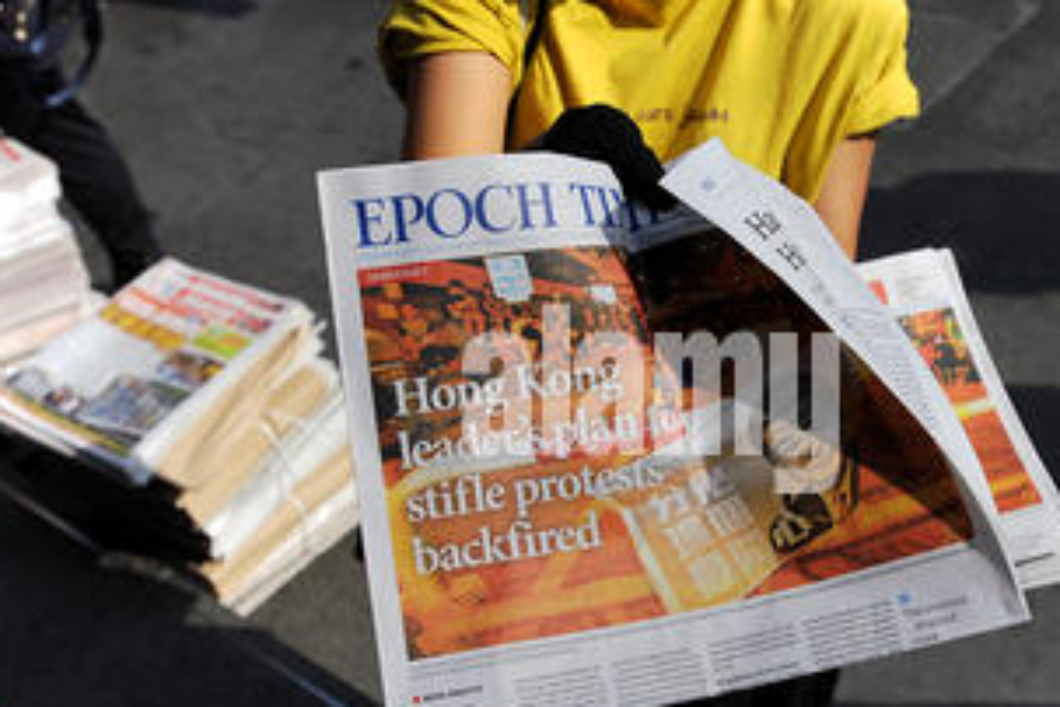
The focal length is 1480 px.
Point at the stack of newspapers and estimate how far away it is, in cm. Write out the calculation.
Pixel: (183, 432)
Endpoints: (8, 372), (355, 498)
Span in pixels = √((355 - 8)² + (498 - 372)²) = 369 px
Real span ≈ 33.3 cm
Depth = focal length × real span / span in pixels = 1480 × 33.3 / 369 = 133.6 cm
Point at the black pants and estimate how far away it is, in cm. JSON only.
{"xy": [57, 145], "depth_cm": 151.7}
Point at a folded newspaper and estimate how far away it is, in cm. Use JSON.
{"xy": [655, 442], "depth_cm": 82.1}
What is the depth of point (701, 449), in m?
0.82
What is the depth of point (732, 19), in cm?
87.1
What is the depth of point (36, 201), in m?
1.35
